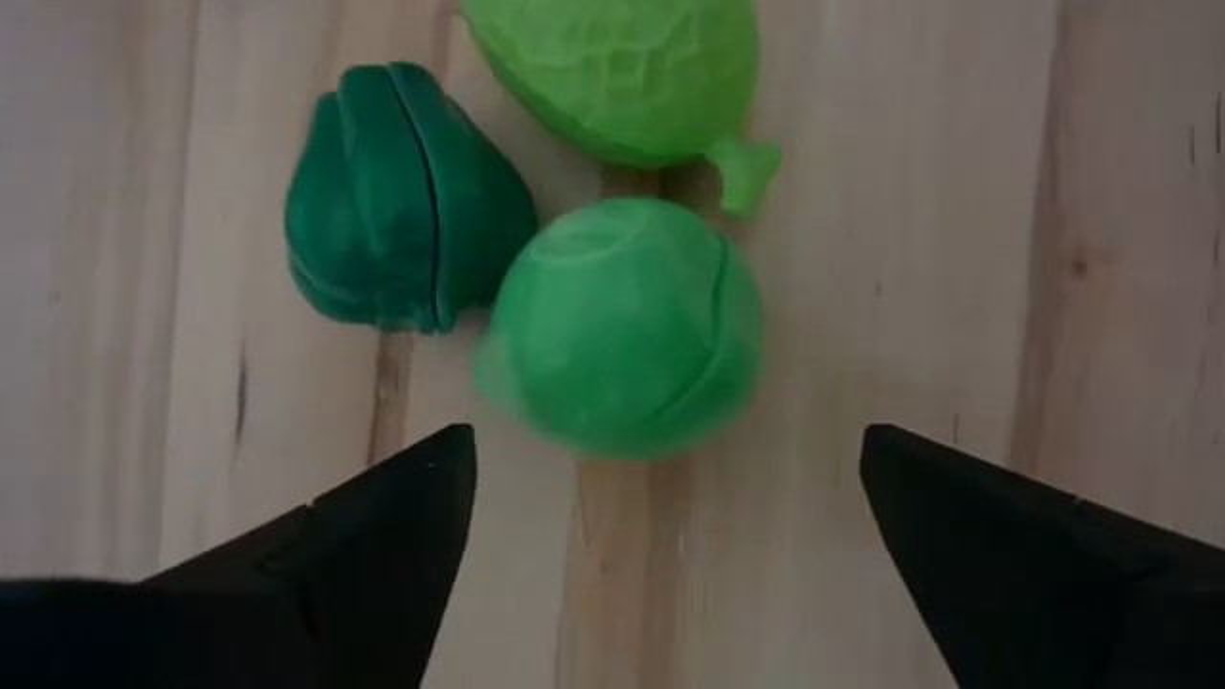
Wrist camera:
Prompt: Could you tell me the width of the green ball at (x=619, y=353)?
Response: 0.046 m

Prompt: Report the depth value at the green ball at (x=619, y=353).
Response: 0.098 m

